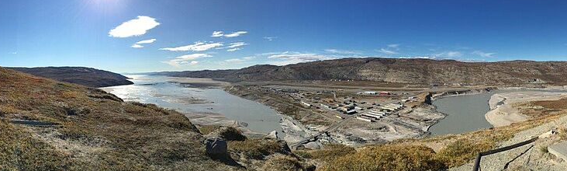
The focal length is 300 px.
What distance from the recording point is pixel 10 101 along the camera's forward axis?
80.2ft

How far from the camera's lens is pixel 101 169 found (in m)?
16.2

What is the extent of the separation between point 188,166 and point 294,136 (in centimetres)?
3255

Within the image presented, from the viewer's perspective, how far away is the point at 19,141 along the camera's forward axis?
16.2m

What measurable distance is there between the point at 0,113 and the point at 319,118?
54048mm

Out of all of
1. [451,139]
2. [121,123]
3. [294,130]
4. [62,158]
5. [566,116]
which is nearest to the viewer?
[62,158]

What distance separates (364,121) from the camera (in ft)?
199

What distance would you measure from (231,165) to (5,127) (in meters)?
14.3

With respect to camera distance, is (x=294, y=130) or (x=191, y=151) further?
(x=294, y=130)

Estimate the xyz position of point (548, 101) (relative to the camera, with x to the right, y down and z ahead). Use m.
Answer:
(67.53, 4.12, 80.60)

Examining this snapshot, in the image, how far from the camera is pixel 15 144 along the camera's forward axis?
51.2 ft

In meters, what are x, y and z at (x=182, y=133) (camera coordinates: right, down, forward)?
(-9.30, 4.40, 27.24)

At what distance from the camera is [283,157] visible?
2582 cm

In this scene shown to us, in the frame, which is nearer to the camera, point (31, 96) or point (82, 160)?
point (82, 160)

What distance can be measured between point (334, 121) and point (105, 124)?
149ft

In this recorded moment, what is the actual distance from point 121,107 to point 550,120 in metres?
38.4

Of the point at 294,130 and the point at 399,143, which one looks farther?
the point at 294,130

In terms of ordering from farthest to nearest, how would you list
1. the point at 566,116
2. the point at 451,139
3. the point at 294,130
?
1. the point at 294,130
2. the point at 451,139
3. the point at 566,116

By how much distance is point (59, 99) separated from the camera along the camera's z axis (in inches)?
1164

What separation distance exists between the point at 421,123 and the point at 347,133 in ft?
59.9

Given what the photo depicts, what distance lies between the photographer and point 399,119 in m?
64.1

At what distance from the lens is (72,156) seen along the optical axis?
16.6 m

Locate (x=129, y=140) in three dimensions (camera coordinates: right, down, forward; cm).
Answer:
(-1165, 413, 2210)
